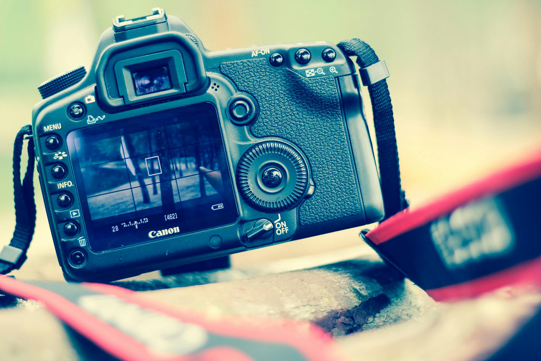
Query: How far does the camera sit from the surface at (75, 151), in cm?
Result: 27.9
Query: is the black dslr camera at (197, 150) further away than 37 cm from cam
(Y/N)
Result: N
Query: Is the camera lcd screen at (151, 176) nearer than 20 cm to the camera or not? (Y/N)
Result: N
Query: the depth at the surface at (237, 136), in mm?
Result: 285
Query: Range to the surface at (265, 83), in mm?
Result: 286
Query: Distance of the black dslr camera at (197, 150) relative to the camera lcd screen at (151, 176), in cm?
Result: 2.3
